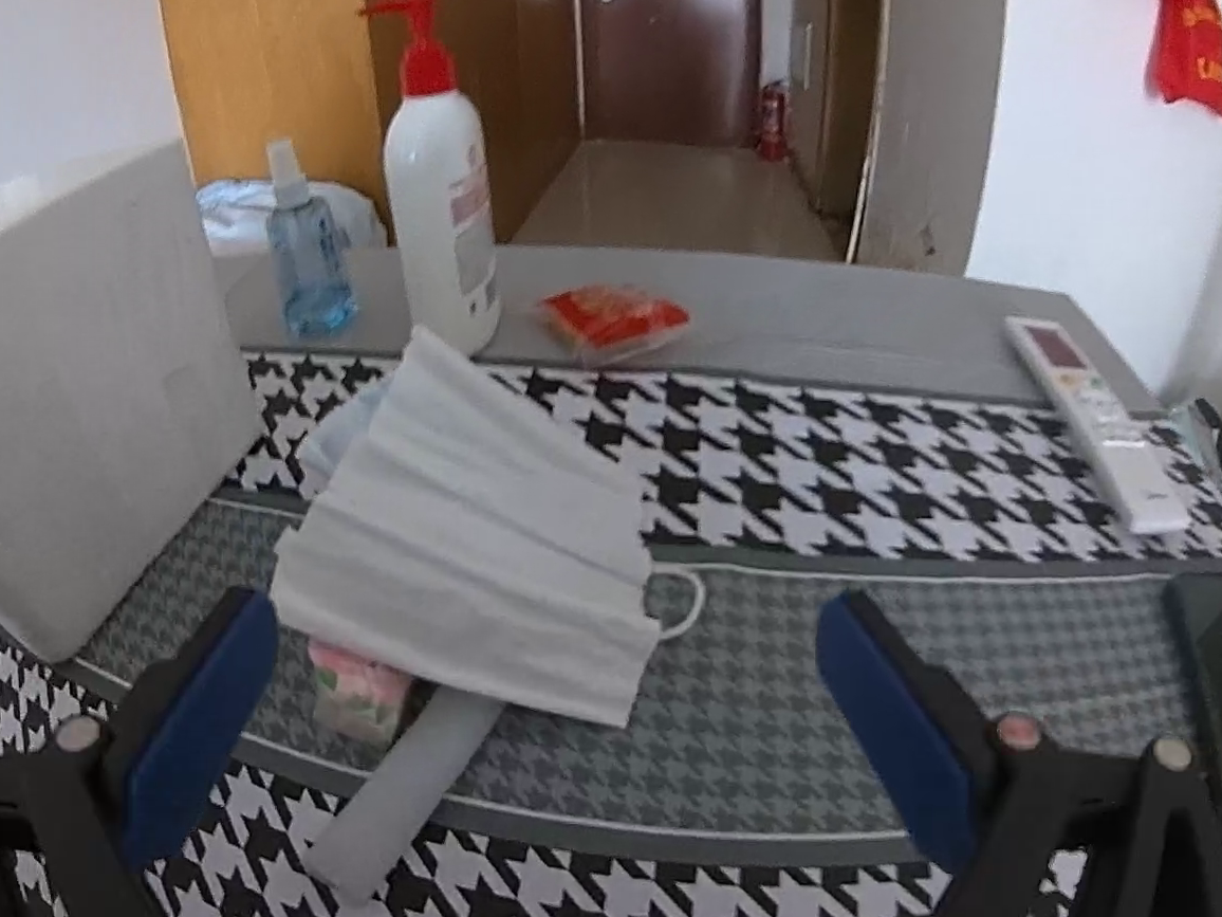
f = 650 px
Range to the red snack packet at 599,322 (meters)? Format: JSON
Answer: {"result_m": 0.349}
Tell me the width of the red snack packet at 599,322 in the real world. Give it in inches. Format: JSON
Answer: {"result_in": 2.5}
